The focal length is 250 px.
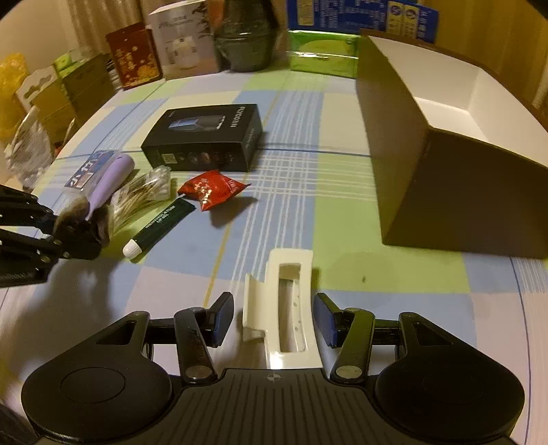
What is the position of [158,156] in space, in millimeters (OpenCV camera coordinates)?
(-135, -95, 271)

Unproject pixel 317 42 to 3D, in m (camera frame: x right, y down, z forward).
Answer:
(0.085, -0.368, 0.378)

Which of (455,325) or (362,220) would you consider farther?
(362,220)

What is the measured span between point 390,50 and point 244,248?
40.6cm

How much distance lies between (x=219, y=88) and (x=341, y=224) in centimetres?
37.0

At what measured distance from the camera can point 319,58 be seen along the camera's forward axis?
40.4 centimetres

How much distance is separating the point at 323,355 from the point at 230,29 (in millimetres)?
539

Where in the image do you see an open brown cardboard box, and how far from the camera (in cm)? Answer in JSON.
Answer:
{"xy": [445, 164], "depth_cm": 12.8}

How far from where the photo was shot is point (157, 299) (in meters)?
0.192

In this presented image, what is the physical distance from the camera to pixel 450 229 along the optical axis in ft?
0.573

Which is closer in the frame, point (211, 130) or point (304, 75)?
point (211, 130)

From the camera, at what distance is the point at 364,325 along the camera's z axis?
83mm

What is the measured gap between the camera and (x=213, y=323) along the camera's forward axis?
3.76 inches

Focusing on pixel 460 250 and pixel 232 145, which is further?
pixel 232 145

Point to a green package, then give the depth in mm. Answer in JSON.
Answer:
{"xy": [322, 55], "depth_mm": 397}

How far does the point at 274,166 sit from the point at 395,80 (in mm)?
159

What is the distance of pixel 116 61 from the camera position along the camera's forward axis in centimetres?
41.7

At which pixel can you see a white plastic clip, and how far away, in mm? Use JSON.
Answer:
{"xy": [284, 308], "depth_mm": 148}

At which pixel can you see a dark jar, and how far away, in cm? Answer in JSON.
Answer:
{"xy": [245, 38], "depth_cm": 38.0}

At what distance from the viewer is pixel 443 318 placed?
0.165 metres

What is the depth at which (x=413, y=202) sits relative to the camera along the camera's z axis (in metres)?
0.161
